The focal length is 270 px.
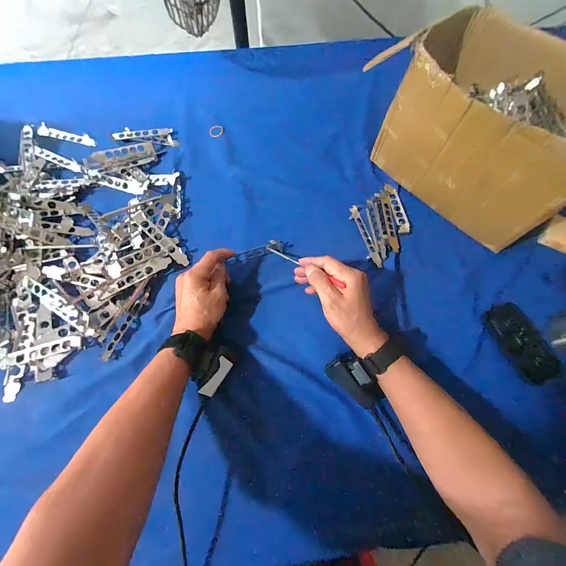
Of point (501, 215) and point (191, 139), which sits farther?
point (191, 139)

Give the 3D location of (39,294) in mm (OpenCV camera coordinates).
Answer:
(-377, 18, 423)

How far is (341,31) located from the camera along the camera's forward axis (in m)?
0.843

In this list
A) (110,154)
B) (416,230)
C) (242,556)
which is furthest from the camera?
(110,154)

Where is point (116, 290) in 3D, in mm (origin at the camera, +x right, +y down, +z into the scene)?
(-259, 11, 425)

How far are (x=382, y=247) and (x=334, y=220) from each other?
9.9 cm

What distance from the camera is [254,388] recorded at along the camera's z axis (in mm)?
389

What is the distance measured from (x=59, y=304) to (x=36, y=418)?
15.9cm

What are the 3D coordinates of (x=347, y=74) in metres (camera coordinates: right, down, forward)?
(0.156, -0.506, 0.664)

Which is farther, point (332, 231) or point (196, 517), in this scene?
point (332, 231)

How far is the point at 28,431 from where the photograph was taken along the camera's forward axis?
0.370m

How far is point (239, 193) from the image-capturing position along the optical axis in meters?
0.517

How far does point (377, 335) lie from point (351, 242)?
0.192 m

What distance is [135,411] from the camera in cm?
25.9

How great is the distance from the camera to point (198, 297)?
363 mm

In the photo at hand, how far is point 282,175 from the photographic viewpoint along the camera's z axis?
0.540 metres

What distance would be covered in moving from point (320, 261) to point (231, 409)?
0.777 ft

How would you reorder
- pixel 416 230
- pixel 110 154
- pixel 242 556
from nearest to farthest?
pixel 242 556
pixel 416 230
pixel 110 154

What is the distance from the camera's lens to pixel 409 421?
331 millimetres

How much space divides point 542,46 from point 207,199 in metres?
0.556

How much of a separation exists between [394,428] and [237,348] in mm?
232

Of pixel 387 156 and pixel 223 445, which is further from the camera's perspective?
pixel 387 156

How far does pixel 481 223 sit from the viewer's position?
444 mm
